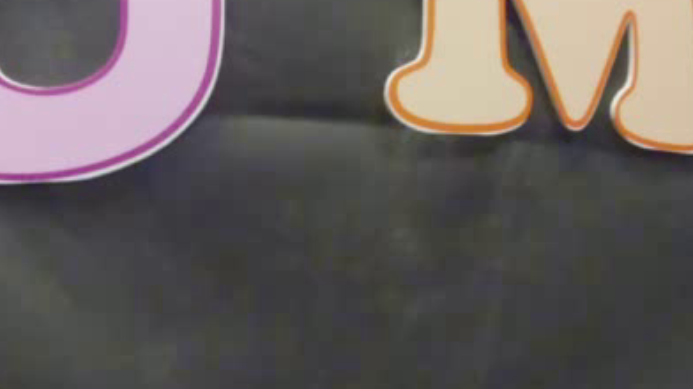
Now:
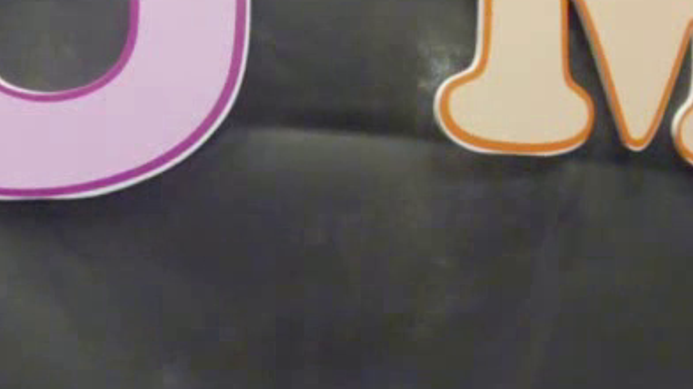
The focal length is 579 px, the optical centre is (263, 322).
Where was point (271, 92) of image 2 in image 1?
[243, 85]
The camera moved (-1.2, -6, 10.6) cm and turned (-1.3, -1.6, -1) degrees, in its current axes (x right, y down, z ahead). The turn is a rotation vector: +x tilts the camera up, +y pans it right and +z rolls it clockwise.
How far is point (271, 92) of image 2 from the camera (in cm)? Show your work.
In image 1: (243, 85)
Lens distortion: too large to triangulate
Estimated depth ≈ 24.0 cm
